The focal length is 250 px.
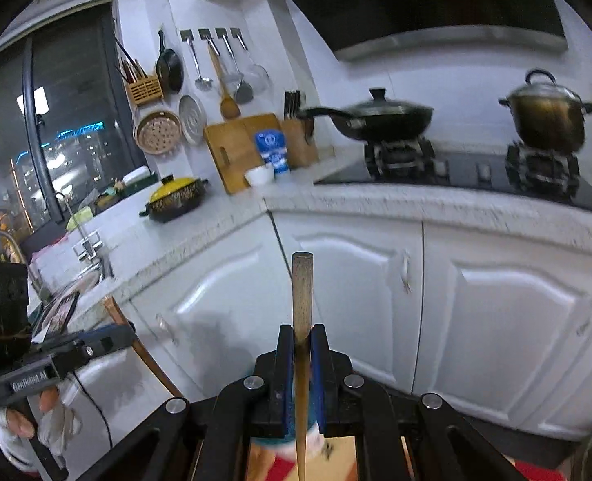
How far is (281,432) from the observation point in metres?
0.058

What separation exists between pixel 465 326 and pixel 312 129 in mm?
866

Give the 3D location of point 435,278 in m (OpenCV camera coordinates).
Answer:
(0.296, 0.074, 0.472)

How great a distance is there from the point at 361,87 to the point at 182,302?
1026 millimetres

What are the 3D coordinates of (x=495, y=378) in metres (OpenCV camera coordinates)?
(0.526, 0.339, 0.427)

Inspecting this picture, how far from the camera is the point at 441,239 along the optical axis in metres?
0.427

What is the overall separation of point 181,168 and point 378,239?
0.944m

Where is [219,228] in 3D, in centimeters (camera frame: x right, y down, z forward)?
(-19.2, -3.3, 61.5)

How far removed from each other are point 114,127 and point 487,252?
4.858ft

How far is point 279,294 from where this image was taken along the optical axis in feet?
2.711

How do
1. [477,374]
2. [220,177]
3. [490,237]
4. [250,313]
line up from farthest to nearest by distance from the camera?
[220,177] > [250,313] > [477,374] > [490,237]

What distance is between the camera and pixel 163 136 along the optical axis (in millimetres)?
939

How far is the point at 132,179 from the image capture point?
0.916 metres

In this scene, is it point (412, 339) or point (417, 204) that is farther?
point (412, 339)

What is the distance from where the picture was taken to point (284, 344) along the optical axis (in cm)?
10.0

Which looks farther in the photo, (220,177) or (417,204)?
(220,177)

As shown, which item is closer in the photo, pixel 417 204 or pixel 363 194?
pixel 417 204

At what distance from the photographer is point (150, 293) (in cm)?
51.5

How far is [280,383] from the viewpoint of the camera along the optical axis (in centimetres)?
7.4

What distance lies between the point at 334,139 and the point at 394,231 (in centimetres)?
77.3

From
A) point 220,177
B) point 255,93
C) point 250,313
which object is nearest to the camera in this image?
point 250,313

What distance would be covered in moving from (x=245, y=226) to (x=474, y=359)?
71.7 centimetres

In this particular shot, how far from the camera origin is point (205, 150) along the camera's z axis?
0.933 meters
